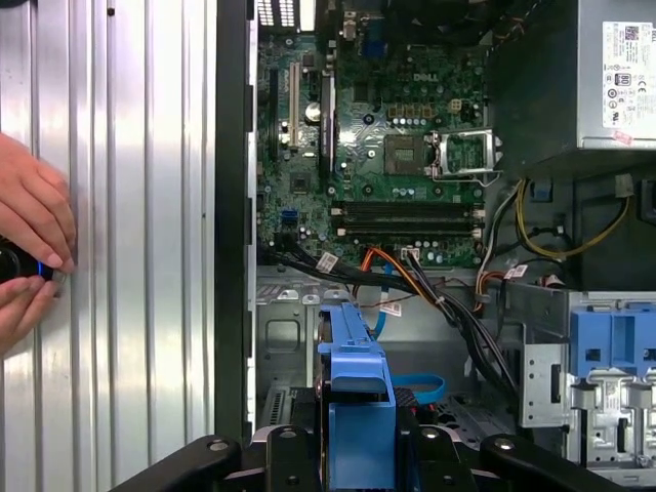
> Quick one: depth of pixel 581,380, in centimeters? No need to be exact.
around 29 cm
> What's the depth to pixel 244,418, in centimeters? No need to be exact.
around 27 cm
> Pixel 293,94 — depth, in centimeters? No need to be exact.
around 42 cm
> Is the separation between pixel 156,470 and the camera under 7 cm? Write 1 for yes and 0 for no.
0
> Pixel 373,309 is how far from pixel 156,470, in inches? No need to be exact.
around 12 in
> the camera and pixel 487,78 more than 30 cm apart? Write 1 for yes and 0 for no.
1
